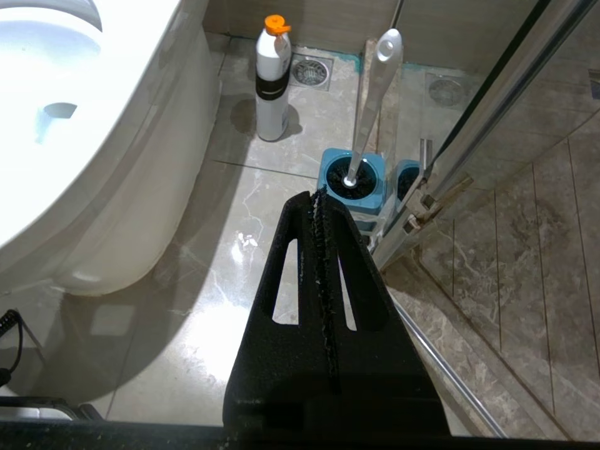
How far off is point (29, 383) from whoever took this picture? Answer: Somewhere near 62.4 cm.
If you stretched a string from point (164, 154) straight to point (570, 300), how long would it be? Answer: Somewhere around 76.2 cm.
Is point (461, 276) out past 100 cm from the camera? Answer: No.
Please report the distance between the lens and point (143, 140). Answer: About 43.8 cm from the camera.
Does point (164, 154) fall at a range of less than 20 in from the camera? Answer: No.
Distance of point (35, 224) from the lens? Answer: Estimated at 32.2 cm.
